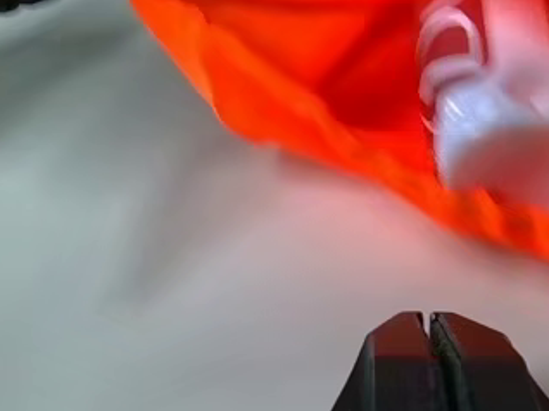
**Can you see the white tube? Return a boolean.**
true

